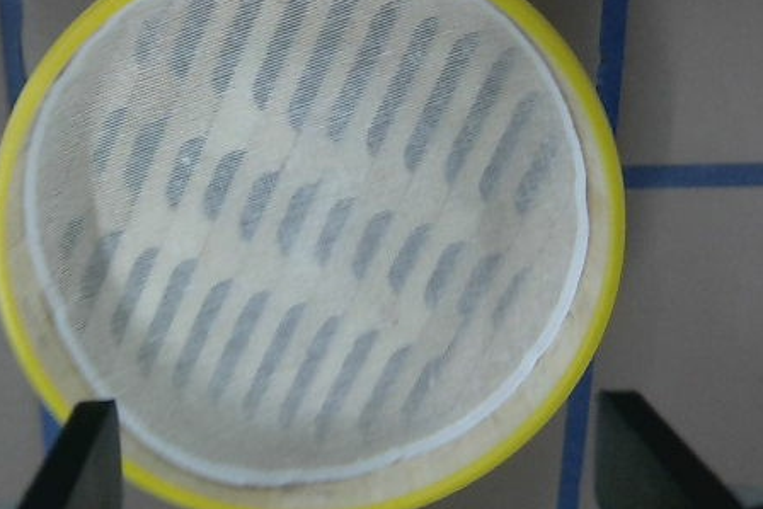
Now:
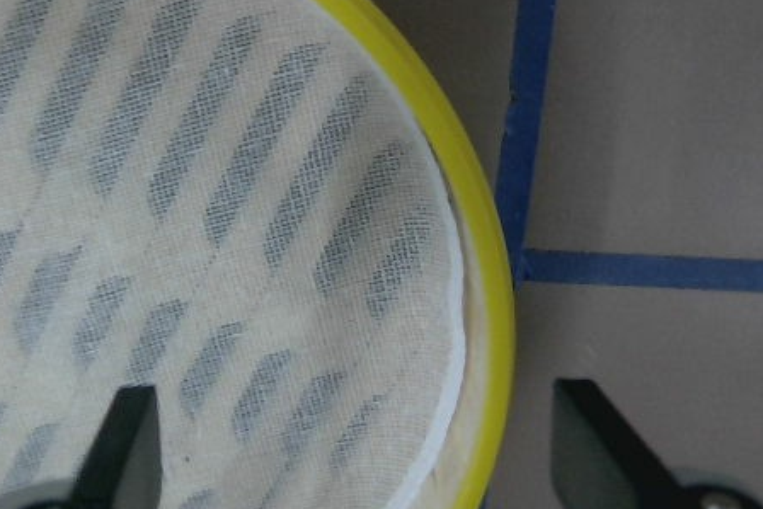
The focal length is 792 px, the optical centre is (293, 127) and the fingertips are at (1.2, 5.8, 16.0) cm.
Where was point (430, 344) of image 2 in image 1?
[561, 227]
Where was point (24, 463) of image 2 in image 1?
[284, 333]
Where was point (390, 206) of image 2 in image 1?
[530, 137]
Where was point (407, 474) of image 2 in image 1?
[550, 318]
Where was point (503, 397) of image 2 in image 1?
[616, 257]
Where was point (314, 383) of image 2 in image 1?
[480, 263]
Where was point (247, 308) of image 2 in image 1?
[434, 214]
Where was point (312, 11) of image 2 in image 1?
[477, 8]
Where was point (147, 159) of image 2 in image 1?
[367, 116]
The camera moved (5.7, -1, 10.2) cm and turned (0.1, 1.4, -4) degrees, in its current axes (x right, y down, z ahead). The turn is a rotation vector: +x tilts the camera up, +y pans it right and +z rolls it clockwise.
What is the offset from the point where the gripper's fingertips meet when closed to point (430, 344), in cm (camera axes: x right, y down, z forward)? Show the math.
Match in image 1: (561, 227)
Lens distortion: small
With the camera's turn undone = (561, 227) rotated by (-0.1, -1.4, 4) degrees = (532, 245)
Disparity in x = 532 - 430 = 102 px
Pixels from centre = 532 - 293 = 239 px
Depth = (focal length × move right - pixels from centre × move ahead) / disparity = (792 × 5.7 - 239 × 10.2) / 102 = (4514.4 - 2437.8) / 102 = 2076.6 / 102 = 20.4 cm
Right of the camera = (x - centre x) × depth / focal length = (430 - 293) × 20.4 / 792 = 3.5 cm
Down from the camera = (y - centre y) × depth / focal length = (344 - 127) × 20.4 / 792 = 5.6 cm
Offset = (right, down, depth) - fingertips = (3.5, 5.6, 20.4) - (1.2, 5.8, 16.0) = (2.3, -0.2, 4.4) cm
Would the fingertips close on that exact spot? no
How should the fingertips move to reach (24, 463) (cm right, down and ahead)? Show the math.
Match in image 1: (284, 333)
Lens distortion: small
With the camera's turn undone = (284, 333) rotated by (-0.1, -1.4, 4) degrees = (250, 333)
Disparity in x = 250 - 24 = 226 px
Pixels from centre = 250 - 293 = -43 px
Depth = (focal length × move right - pixels from centre × move ahead) / disparity = (792 × 5.7 - (-43) × 10.2) / 226 = (4514.4 - (-438.6)) / 226 = 4953 / 226 = 21.9 cm
Right of the camera = (x - centre x) × depth / focal length = (24 - 293) × 21.9 / 792 = -7.4 cm
Down from the camera = (y - centre y) × depth / focal length = (463 - 127) × 21.9 / 792 = 9.3 cm
Offset = (right, down, depth) - fingertips = (-7.4, 9.3, 21.9) - (1.2, 5.8, 16.0) = (-8.6, 3.5, 5.9) cm
Would the fingertips close on that exact spot? no
